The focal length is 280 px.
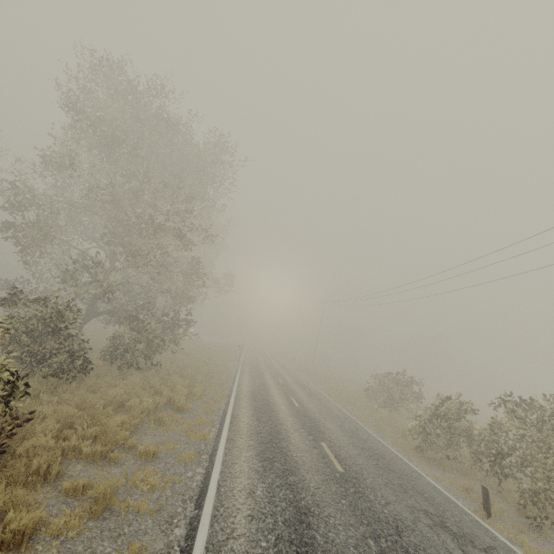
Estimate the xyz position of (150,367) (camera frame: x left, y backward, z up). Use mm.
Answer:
(7432, -16234, -5302)

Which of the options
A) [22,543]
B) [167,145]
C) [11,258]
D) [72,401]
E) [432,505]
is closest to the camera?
[22,543]

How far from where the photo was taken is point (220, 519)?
5.14 m

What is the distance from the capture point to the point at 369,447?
11.2 m

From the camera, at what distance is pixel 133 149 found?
1441 centimetres

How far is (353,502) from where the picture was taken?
6641 mm

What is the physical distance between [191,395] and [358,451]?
8.01 metres

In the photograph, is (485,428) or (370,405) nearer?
(485,428)

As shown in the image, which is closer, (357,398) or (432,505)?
(432,505)

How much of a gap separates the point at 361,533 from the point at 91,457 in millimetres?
6109

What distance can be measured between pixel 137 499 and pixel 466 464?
12.4m

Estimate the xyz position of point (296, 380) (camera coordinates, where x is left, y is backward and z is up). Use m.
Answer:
(-1.87, -26.59, -9.93)

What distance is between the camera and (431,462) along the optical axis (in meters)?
11.9

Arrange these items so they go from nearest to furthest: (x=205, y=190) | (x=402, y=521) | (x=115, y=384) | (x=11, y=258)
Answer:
(x=402, y=521), (x=115, y=384), (x=205, y=190), (x=11, y=258)

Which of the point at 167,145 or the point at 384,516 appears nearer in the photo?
the point at 384,516

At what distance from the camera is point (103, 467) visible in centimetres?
622

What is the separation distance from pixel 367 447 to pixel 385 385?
1186 centimetres

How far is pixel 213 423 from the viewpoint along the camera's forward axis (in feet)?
33.8

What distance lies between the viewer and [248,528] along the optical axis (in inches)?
198

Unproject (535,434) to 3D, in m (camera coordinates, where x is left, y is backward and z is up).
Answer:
(-8.18, -8.77, -4.98)

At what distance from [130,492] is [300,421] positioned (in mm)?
8293

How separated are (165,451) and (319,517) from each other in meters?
4.34

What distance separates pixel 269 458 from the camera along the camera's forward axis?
26.6 feet
